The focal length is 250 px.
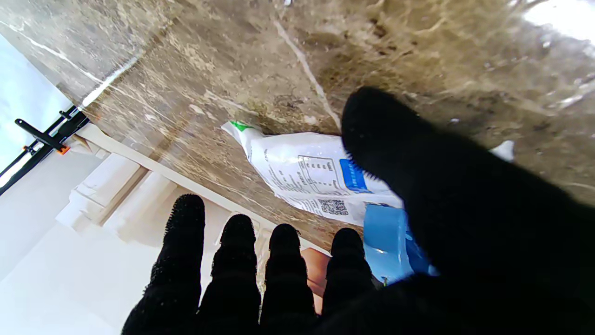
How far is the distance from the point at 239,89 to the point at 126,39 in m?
0.10

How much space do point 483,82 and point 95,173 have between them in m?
0.70

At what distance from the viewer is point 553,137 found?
0.10 metres

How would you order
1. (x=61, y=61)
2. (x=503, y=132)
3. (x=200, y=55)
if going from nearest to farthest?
(x=503, y=132)
(x=200, y=55)
(x=61, y=61)

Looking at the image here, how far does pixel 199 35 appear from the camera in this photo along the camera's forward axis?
0.472 ft

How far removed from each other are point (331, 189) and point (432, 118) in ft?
0.23

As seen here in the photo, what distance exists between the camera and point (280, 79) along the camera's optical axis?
143 millimetres

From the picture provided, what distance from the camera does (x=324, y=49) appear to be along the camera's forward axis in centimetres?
11.3

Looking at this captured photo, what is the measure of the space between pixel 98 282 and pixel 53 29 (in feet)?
1.51

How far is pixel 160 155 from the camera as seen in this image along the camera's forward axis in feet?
1.41

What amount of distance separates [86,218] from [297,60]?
2.024 feet

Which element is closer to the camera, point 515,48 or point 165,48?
point 515,48

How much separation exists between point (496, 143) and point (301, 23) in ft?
0.33

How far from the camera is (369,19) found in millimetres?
94

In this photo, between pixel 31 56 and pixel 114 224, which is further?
pixel 114 224

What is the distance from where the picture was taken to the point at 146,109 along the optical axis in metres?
0.28

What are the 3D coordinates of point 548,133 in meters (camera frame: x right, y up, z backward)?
(0.101, 0.013, -0.097)

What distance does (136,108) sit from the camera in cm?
29.7

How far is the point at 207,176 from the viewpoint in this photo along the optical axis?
15.65 inches

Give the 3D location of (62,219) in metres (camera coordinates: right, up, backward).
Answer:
(-0.479, -0.114, -0.532)

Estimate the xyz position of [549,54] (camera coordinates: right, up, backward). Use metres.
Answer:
(0.081, 0.035, -0.077)

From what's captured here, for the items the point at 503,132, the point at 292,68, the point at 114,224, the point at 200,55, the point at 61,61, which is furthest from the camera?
the point at 114,224

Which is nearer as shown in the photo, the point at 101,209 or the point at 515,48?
the point at 515,48
